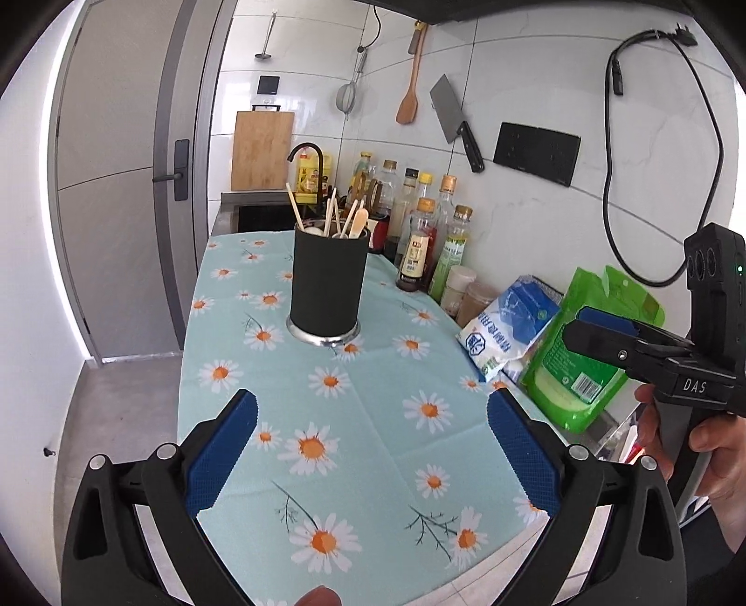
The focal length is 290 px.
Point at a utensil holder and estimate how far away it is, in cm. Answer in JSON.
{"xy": [327, 268], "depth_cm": 36.4}
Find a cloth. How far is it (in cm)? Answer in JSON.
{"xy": [371, 485], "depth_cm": 24.9}
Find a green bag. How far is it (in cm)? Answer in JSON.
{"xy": [571, 388], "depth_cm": 32.8}
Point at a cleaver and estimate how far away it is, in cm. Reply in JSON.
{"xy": [454, 125], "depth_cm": 52.0}
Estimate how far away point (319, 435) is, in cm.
29.1
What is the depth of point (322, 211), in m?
1.097
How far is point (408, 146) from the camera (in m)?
0.712
